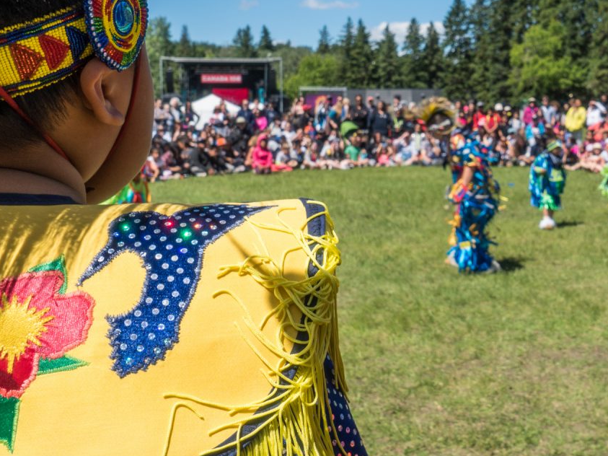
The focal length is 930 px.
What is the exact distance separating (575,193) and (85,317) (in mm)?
15405

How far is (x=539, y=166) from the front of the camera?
11.6 meters

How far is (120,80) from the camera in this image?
3.91 ft

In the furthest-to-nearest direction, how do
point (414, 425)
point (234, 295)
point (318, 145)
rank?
point (318, 145) → point (414, 425) → point (234, 295)

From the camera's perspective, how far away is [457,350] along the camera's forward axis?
20.7ft

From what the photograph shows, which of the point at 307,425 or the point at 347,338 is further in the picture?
the point at 347,338

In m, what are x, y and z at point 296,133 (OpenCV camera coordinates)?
(-0.16, -2.46, 24.32)

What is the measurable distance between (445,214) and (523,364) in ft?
24.6

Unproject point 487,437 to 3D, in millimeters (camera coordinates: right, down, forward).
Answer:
(945, 1081, 4763)

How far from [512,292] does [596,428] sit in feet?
10.7

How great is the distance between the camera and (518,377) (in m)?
5.68

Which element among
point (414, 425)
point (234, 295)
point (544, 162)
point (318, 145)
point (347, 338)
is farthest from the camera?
point (318, 145)

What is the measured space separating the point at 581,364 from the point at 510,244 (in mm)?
4764

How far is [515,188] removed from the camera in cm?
1668

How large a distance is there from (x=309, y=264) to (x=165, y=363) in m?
0.18

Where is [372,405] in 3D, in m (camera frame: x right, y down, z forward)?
(0.39, 1.01, 5.32)

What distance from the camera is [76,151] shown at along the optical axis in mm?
1207

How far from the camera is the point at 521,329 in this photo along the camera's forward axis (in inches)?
267

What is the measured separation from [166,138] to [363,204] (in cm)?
973

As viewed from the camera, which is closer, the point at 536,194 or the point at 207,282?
the point at 207,282

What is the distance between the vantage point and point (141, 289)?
1027 millimetres

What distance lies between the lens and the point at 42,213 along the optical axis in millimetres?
1094

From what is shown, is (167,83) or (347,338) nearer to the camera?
(347,338)
